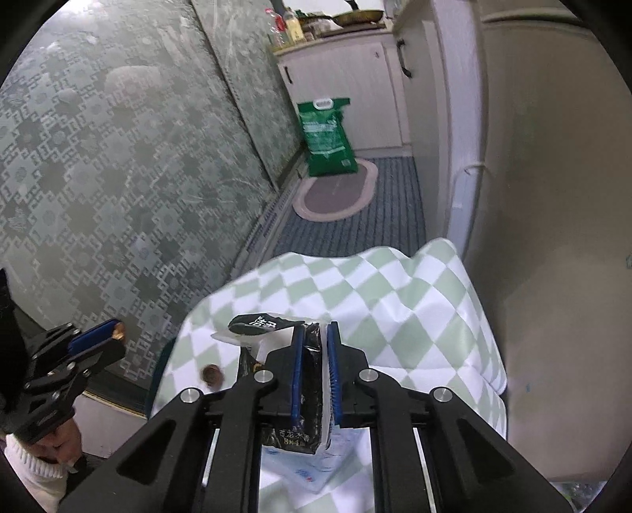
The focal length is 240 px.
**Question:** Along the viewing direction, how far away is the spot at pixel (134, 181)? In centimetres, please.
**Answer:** I'd estimate 41.6 centimetres.

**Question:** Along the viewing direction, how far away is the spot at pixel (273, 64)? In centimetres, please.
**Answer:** I'd estimate 95.4 centimetres.

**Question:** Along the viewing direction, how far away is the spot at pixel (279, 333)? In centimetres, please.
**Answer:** I'd estimate 11.2 centimetres.

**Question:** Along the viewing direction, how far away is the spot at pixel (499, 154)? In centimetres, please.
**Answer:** I'd estimate 22.8 centimetres.

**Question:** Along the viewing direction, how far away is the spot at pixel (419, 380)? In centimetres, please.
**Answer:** I'd estimate 14.7 centimetres.

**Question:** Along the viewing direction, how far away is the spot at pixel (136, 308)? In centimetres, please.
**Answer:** I'd estimate 44.1 centimetres.

